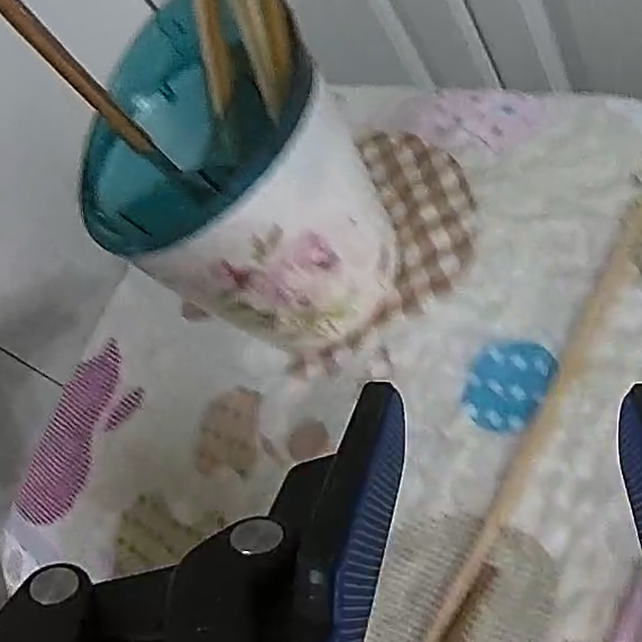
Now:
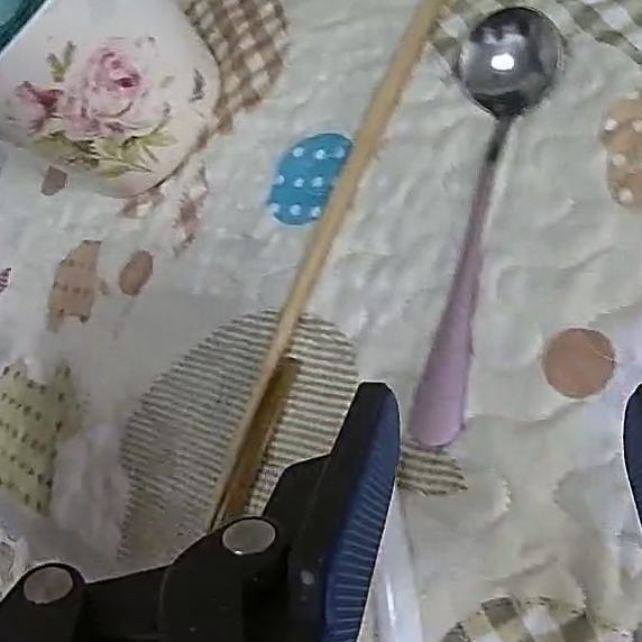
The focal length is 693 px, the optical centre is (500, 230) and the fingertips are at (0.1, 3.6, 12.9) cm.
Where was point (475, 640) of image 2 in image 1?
out of view
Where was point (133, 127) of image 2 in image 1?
[322, 305]
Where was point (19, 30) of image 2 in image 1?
[226, 210]
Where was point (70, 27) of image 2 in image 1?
[278, 209]
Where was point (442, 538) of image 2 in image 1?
out of view
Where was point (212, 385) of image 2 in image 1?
[405, 577]
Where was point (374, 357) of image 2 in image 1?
[574, 576]
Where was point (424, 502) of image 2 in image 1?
out of view
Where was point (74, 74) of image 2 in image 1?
[275, 256]
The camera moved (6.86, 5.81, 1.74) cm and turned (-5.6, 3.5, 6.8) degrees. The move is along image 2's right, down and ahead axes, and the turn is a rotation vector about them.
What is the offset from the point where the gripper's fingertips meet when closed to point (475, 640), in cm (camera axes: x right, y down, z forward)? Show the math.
Same point in image 1: out of view, so can't triangulate
Depth ≈ 17.4 cm
Right of the camera ≈ -0.7 cm
Down from the camera ≈ 11.8 cm
Offset = (right, down, depth) - fingertips = (-0.7, 11.8, 17.4) - (0.1, 3.6, 12.9) = (-0.8, 8.2, 4.5) cm
Between the fingers? no
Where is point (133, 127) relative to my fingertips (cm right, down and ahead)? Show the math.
Same point in image 1: (322, 305)
Lens distortion: too large to triangulate
Depth ≈ 27.1 cm
Right of the camera ≈ -16.1 cm
Down from the camera ≈ -4.5 cm
Offset = (right, down, depth) - fingertips = (-16.1, -4.5, 27.1) - (0.1, 3.6, 12.9) = (-16.2, -8.1, 14.2) cm
Between the fingers? no
